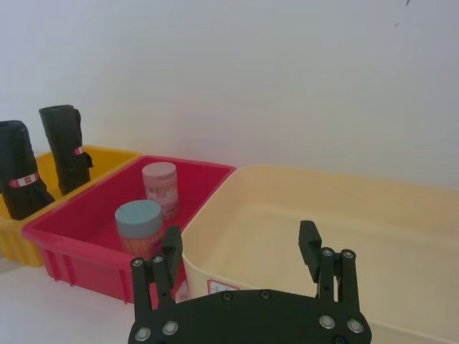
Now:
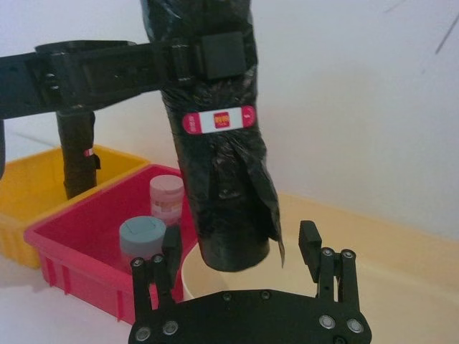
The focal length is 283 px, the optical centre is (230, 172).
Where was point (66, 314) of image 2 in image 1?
[73, 303]
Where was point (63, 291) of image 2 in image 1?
[68, 283]
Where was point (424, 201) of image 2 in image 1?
[414, 156]
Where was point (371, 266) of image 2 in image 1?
[369, 225]
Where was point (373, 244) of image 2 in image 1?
[369, 204]
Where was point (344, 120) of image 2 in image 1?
[326, 86]
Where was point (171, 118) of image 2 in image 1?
moved
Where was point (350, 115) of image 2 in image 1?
[331, 80]
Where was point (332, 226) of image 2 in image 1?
[327, 191]
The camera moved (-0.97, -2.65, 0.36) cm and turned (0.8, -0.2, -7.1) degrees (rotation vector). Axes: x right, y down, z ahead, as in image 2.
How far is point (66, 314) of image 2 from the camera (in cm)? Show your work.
Match in image 1: (73, 303)
Lens distortion: small
Without the rotation = (73, 303) rotated by (-0.8, 0.2, 7.1) degrees = (58, 287)
Disparity in y = 287 - 314 = -27 px
Pixels from centre = 287 - 172 = 115 px
Depth = (focal length * move down - pixels from centre * move ahead) / disparity = (283 * (-2.65) - 115 * 0.36) / (-27) = (-749.95 - 41.4) / (-27) = -791.35 / (-27) = 29.3 cm
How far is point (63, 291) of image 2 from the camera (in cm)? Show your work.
Match in image 1: (68, 283)
Lens distortion: small
Without the rotation = (68, 283) rotated by (-0.8, 0.2, 7.1) degrees = (56, 266)
Disparity in y = 266 - 291 = -25 px
Pixels from centre = 266 - 172 = 94 px
Depth = (focal length * move down - pixels from centre * move ahead) / disparity = (283 * (-2.65) - 94 * 0.36) / (-25) = (-749.95 - 33.84) / (-25) = -783.79 / (-25) = 31.4 cm
